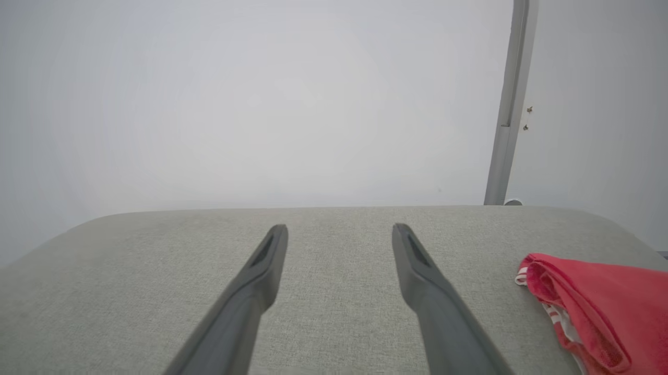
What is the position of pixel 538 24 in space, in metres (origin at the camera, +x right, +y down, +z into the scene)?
(0.425, -0.337, 0.512)

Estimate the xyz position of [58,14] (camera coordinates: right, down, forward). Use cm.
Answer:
(-52.9, -33.5, 46.1)

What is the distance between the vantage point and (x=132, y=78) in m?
0.53

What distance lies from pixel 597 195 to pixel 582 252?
0.52m

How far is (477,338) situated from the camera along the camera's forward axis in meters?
0.06

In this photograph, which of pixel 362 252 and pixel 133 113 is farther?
pixel 133 113

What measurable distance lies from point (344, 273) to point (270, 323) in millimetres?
97

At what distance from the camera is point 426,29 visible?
1.516 ft

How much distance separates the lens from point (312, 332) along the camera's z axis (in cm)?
24.4

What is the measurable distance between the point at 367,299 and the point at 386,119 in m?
0.39

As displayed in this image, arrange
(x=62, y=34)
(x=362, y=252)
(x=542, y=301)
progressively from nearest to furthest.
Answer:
(x=542, y=301) → (x=362, y=252) → (x=62, y=34)

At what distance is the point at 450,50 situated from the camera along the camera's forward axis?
1.565 ft

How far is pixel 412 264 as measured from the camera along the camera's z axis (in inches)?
3.39

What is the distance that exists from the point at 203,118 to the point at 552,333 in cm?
65.2

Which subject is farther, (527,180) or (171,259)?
(527,180)

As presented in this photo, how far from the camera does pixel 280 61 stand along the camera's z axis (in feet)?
1.64

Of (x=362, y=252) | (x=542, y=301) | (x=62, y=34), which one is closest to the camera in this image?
(x=542, y=301)

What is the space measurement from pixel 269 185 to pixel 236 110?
18.6 centimetres

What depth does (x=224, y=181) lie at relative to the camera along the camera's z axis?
0.63 m

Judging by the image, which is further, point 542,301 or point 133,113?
point 133,113

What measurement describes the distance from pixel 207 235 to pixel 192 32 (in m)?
0.38

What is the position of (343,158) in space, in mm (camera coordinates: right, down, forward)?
(25, -66, 592)

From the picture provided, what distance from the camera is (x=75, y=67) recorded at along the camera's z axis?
20.25 inches
